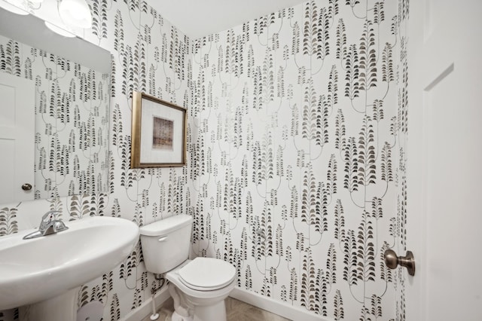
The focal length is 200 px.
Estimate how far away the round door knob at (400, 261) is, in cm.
61.6
